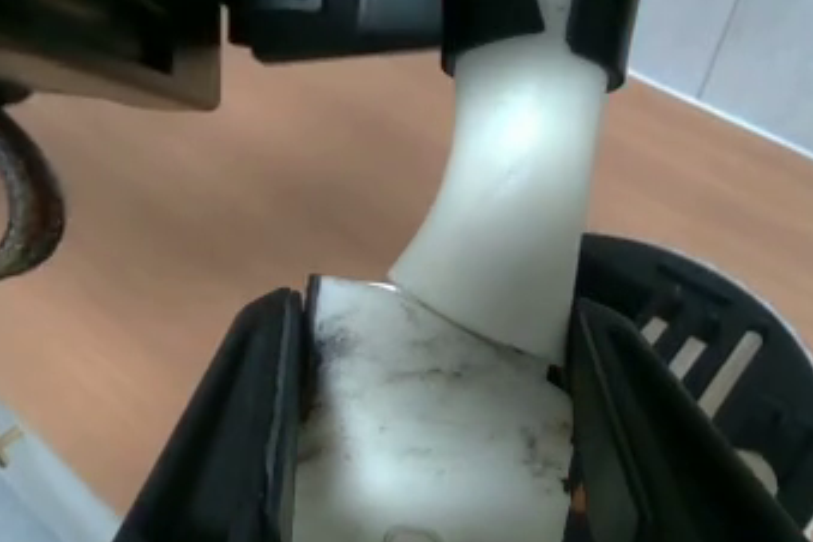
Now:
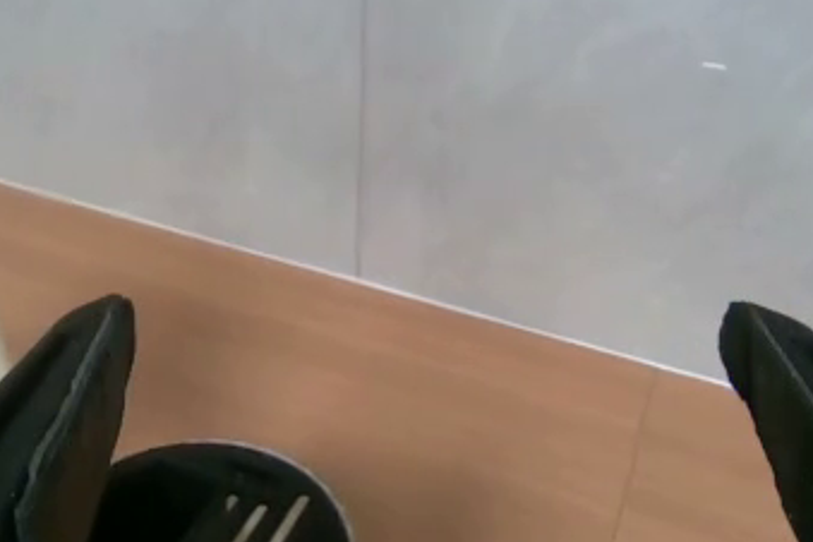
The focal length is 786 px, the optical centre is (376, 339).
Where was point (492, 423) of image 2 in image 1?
out of view
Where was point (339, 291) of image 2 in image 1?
[670, 109]
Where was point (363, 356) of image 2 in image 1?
[694, 189]
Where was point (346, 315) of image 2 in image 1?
[676, 139]
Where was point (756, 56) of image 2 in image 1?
out of view
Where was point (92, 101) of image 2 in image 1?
out of view
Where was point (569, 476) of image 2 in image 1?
out of view
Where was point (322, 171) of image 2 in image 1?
out of view
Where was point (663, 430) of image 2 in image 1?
out of view
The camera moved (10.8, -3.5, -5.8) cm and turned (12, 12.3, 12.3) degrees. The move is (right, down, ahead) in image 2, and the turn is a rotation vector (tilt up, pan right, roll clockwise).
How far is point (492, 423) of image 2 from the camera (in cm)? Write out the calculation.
Same point in image 1: out of view, so can't triangulate
Depth ≈ 65.0 cm
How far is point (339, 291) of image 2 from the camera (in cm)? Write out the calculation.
Same point in image 1: (670, 109)
Lens distortion: small
With the camera's turn undone = (670, 109) rotated by (-12, -12.3, -12.3) degrees = (449, 251)
Parallax in x = 449 − 339 = 110 px
Pixels from centre = 449 − 376 = 73 px
Depth = (focal length × move right − pixels from centre × move ahead) ÷ parallax = (786 × 10.8 − 73 × (-5.8)) ÷ 110 = (8488.8 − (-423.4)) ÷ 110 = 8912.2 ÷ 110 = 81.0 cm
